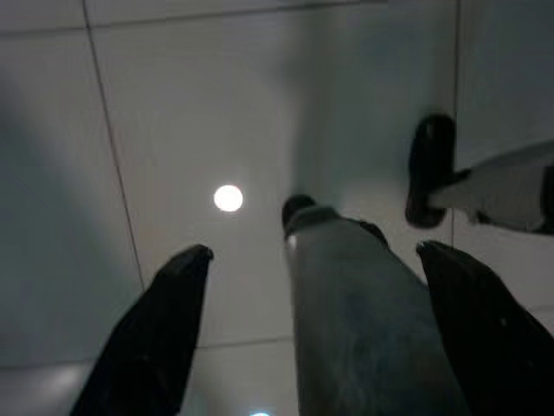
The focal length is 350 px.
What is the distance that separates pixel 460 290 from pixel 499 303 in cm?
1.2

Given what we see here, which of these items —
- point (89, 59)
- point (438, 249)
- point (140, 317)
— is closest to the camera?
point (140, 317)

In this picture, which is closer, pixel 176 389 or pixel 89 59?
pixel 176 389

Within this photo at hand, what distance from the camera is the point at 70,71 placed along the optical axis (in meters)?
0.59

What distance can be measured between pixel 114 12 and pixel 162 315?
651mm

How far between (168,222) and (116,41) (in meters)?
0.32

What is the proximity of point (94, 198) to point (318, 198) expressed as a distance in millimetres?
411

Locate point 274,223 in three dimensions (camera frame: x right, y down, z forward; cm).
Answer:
(-1.1, 3.3, 66.4)

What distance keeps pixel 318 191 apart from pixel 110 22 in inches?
17.83

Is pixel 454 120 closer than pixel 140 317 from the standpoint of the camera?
No

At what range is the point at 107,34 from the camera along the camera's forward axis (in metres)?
0.58

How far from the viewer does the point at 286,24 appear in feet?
1.94

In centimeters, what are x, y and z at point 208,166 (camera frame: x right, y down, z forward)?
(-13.1, -7.1, 63.8)

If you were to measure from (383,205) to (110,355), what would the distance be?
2.074 ft

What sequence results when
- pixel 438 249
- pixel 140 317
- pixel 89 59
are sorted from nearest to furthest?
pixel 140 317 < pixel 438 249 < pixel 89 59

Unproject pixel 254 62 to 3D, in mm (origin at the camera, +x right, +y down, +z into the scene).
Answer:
(-44, -245, 602)

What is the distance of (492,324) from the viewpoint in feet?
0.25

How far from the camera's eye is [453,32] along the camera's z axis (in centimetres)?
61.2

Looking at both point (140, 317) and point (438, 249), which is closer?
point (140, 317)

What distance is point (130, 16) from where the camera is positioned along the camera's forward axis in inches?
22.64

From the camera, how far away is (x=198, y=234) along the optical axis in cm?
66.1

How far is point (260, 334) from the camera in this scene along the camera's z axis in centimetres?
69.8

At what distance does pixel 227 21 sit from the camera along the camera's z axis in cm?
58.5
